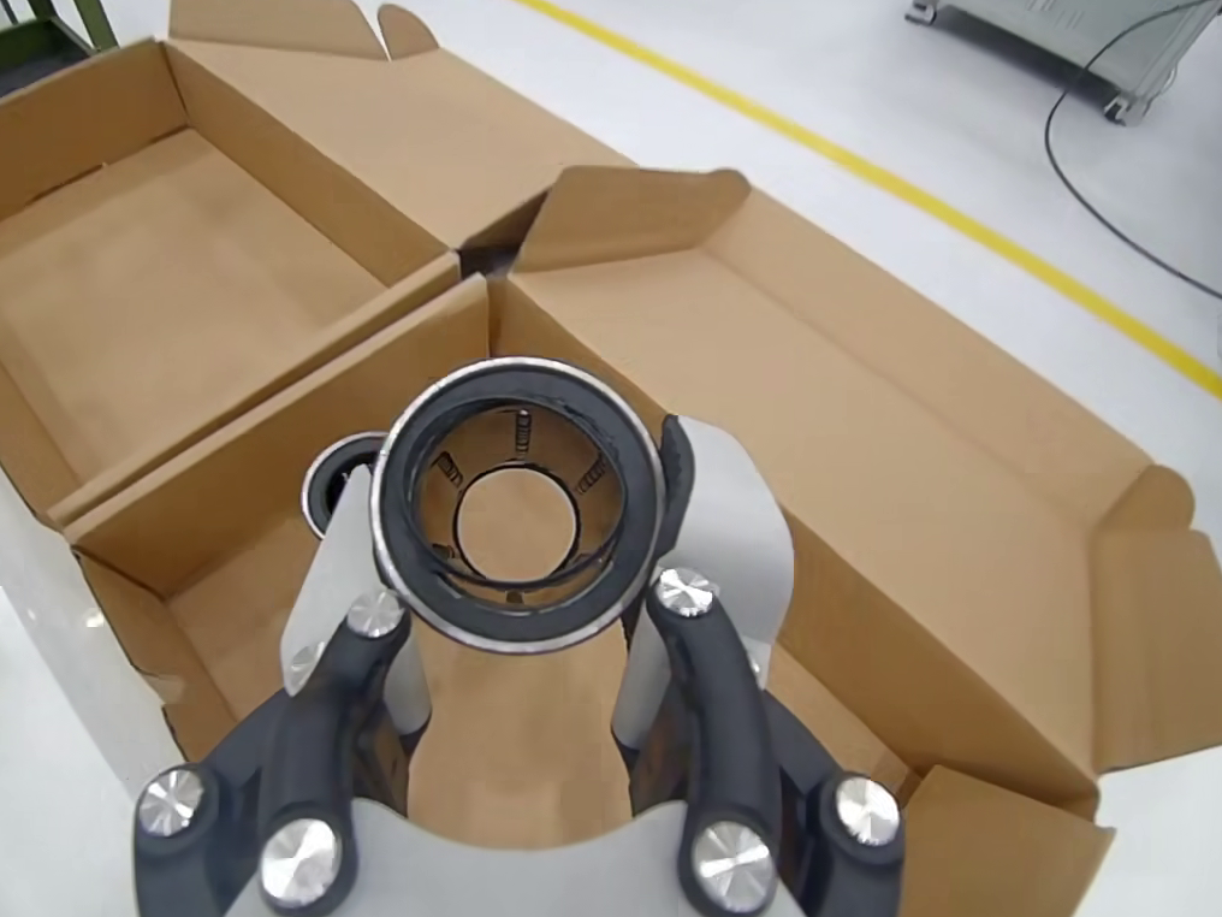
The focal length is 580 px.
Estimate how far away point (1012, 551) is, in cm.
28.1
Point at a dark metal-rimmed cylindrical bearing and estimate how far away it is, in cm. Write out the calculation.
Location: (325, 480)
Edges: (305, 517), (365, 432)
Apparent size = sqrt((365 - 305)**2 + (517 - 432)**2) = 104 px
Actual size ~ 4.2 cm
Distance = focal length * actual size / apparent size = 580 * 4.2 / 104 = 23.4 cm
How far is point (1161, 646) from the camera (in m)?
0.221
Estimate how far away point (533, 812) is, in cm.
23.1
